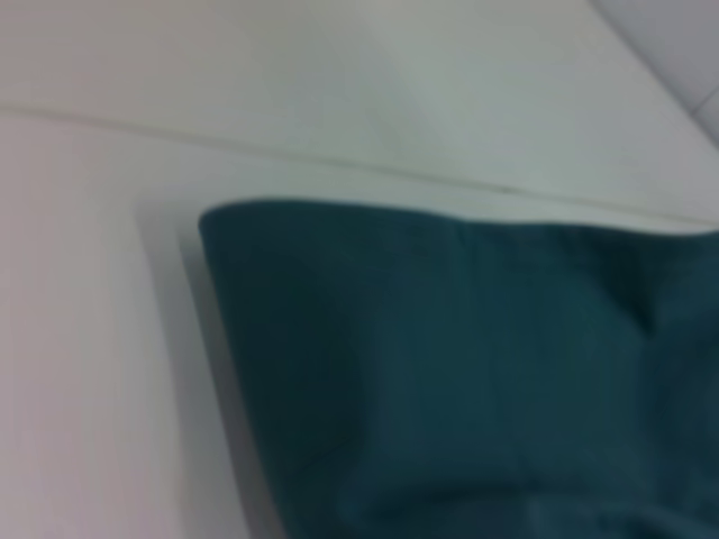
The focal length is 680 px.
From the viewpoint of this photo, the spot at pixel (302, 189) is 336 mm away.
Looking at the spot at pixel (42, 385) and the spot at pixel (288, 109), the camera sits closer to the spot at pixel (42, 385).
The camera sees the spot at pixel (421, 149) at a depth of 425 mm.
The z-distance from the camera to the spot at pixel (88, 299) is 233 mm.
From the lens, the spot at pixel (220, 381) is about 238 mm away.
The spot at pixel (291, 56) lies at roughly 416 mm from the camera.
